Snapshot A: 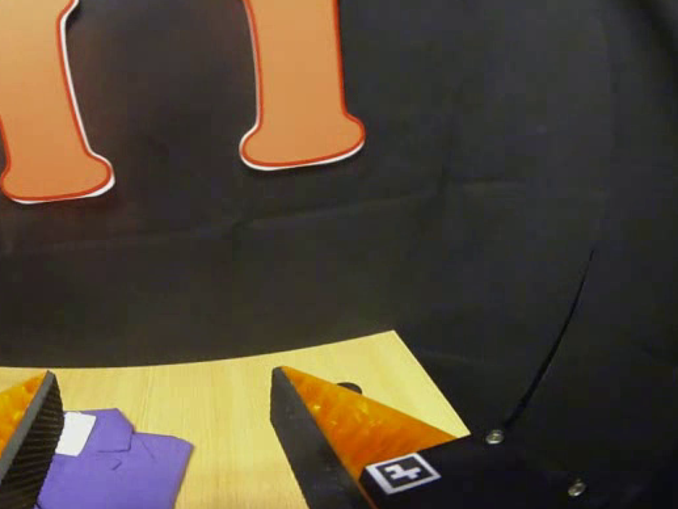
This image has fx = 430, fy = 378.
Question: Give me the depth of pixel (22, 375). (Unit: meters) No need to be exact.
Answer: 0.57 m

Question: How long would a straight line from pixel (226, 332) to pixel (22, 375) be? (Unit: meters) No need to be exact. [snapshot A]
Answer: 0.38 m

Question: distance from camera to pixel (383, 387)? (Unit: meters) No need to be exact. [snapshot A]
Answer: 0.64 m

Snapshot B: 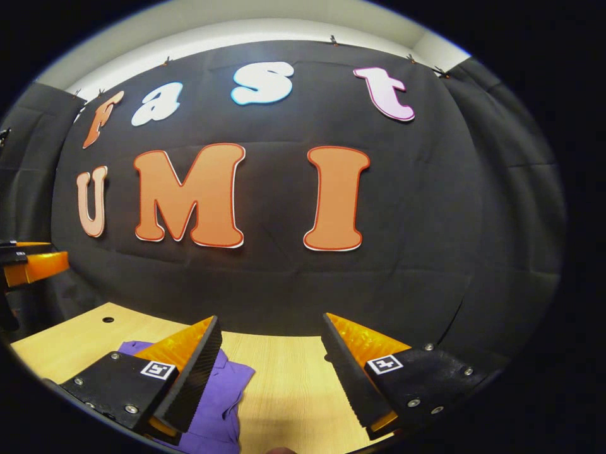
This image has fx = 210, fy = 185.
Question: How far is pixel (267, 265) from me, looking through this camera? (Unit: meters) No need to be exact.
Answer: 0.52 m

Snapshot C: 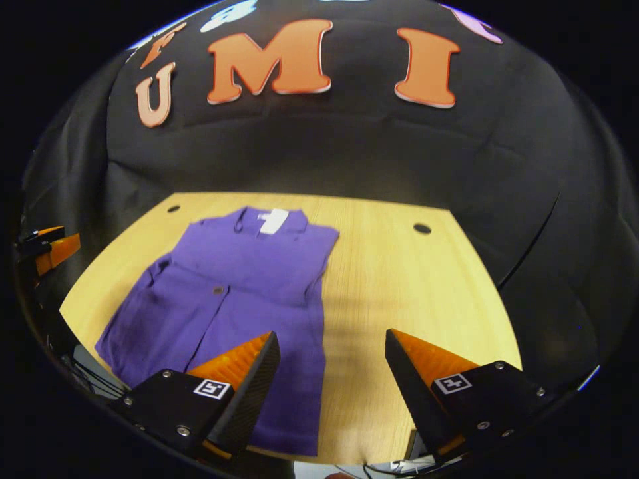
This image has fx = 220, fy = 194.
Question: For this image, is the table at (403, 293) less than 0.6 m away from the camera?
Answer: yes

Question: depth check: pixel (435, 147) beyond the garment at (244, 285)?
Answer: yes

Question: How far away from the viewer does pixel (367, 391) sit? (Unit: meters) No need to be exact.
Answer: 0.20 m

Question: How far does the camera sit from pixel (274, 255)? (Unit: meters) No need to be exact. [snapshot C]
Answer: 0.44 m

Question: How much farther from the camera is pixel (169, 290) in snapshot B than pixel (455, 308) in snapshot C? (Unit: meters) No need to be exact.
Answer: 0.22 m

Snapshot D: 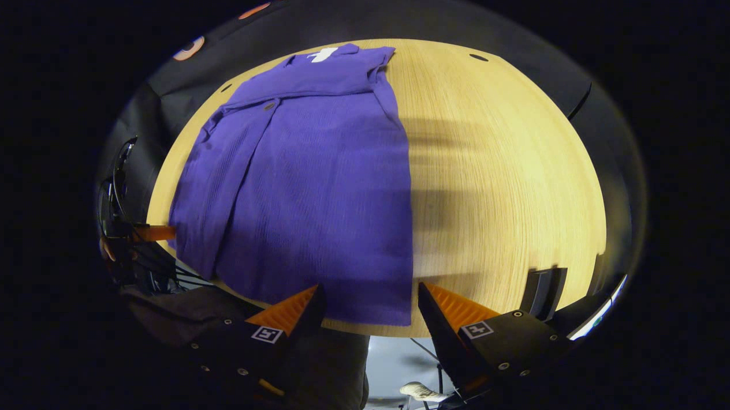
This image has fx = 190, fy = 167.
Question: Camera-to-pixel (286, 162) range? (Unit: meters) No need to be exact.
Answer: 0.18 m

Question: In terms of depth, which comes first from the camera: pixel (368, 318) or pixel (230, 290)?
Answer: pixel (368, 318)

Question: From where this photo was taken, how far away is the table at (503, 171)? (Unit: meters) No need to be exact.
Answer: 0.15 m

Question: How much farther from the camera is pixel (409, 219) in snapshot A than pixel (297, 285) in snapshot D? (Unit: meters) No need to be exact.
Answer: 0.46 m

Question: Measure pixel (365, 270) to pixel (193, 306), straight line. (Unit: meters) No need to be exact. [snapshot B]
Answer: 0.56 m

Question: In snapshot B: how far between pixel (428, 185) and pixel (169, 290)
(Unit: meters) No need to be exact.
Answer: 0.89 m

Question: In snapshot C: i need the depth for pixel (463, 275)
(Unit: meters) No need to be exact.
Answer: 0.38 m

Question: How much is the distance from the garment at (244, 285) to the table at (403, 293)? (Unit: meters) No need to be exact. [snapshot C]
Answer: 0.28 m

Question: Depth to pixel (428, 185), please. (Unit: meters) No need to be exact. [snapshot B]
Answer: 0.51 m

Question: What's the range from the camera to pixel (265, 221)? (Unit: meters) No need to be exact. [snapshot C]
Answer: 0.55 m

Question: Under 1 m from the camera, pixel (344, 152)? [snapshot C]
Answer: yes

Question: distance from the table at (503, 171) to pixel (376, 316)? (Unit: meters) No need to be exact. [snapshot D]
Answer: 0.21 m

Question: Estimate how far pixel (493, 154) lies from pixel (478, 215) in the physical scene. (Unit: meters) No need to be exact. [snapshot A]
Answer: 0.11 m

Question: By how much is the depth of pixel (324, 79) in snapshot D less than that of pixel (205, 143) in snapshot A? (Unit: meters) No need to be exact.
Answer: 0.23 m

